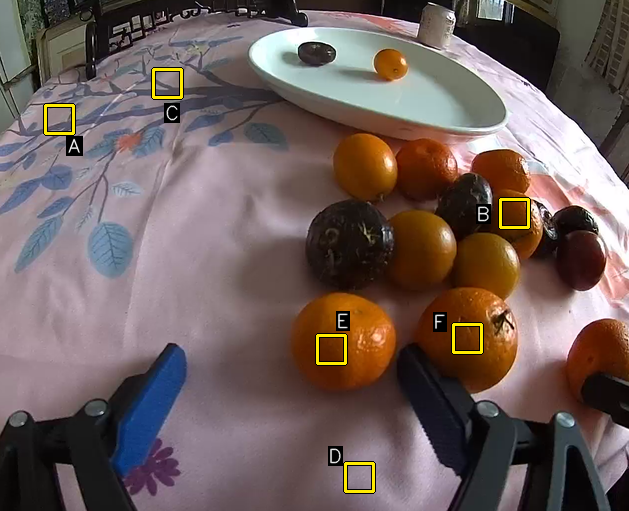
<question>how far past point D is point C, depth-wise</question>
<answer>7.0 inches</answer>
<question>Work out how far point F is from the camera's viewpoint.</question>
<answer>3.7 inches</answer>
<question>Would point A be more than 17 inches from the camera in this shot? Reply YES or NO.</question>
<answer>NO</answer>
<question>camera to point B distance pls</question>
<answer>5.3 inches</answer>
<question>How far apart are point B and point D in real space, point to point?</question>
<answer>5.6 inches</answer>
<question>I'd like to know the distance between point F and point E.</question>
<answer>1.9 inches</answer>
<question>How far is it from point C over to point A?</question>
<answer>5.5 inches</answer>
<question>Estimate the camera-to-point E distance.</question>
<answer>3.7 inches</answer>
